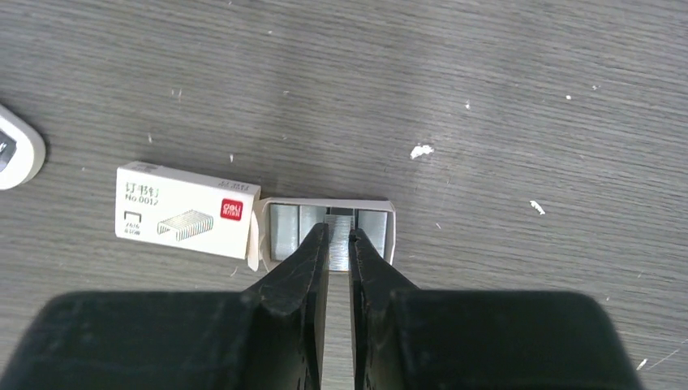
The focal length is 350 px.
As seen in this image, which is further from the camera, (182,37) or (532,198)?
(532,198)

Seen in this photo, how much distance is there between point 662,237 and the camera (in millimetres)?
173

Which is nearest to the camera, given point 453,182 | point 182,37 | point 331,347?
point 182,37

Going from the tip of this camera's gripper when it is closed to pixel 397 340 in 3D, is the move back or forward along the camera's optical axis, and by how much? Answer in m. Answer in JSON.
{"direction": "back", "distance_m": 0.113}

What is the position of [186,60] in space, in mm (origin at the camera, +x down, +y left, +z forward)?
(-54, 64, 139)

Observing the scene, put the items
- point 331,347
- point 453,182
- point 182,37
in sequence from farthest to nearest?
point 331,347 → point 453,182 → point 182,37

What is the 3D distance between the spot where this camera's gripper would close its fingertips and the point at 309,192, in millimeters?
24

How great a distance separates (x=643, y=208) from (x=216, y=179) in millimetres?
200

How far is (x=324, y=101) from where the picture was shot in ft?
0.48

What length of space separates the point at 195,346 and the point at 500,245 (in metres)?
0.17

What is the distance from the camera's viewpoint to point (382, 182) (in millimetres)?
158

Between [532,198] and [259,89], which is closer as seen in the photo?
[259,89]

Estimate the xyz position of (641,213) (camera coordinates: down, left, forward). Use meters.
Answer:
(0.008, -0.144, 0.169)

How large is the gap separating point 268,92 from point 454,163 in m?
0.09

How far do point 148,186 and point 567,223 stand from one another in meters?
0.19

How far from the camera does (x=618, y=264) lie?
0.580ft

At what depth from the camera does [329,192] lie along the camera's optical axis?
0.16m

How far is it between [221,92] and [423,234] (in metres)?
0.11

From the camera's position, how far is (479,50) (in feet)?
0.47

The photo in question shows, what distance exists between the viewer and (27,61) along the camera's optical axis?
13.6 centimetres

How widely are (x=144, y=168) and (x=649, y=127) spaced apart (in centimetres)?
22.0

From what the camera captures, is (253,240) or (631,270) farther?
(631,270)

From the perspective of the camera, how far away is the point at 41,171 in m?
0.15

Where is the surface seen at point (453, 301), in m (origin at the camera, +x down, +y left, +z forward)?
(0.010, -0.010, 0.034)

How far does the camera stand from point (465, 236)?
0.17 metres

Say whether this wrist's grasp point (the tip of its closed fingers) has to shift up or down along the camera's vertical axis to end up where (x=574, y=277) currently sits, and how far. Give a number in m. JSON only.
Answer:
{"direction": "down", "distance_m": 0.025}

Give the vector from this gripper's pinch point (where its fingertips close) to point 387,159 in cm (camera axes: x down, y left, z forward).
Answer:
(-3.3, -2.1, 0.5)
